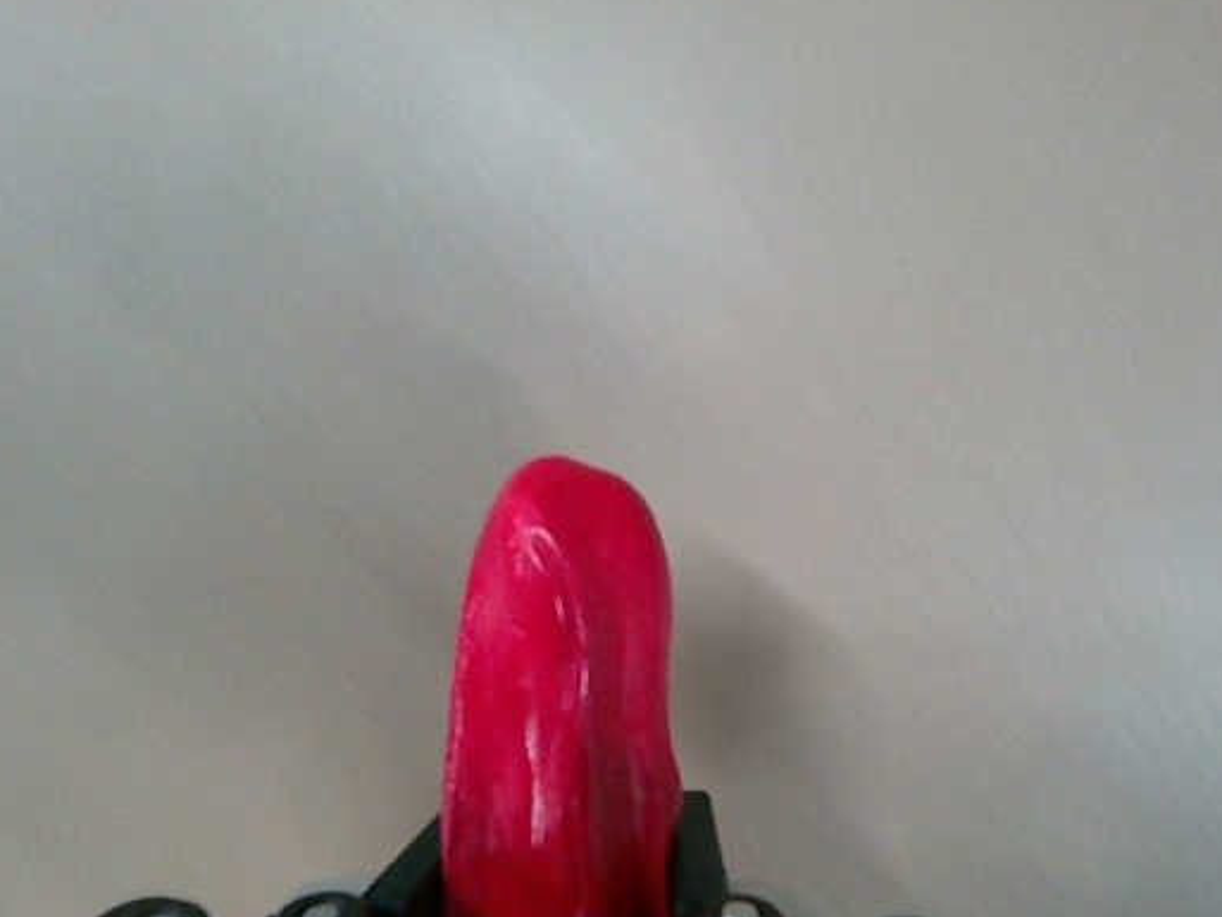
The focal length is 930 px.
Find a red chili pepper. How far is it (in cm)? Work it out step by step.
Position in the image: (560, 803)
Edges: (446, 774), (677, 774)
Span in the image = 677 − 446 = 231 px
True span ≈ 3.3 cm
Depth = focal length × true span / span in the image = 930 × 3.3 / 231 = 13.3 cm
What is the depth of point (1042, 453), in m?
0.182
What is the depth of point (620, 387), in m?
0.199
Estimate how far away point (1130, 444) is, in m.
0.179
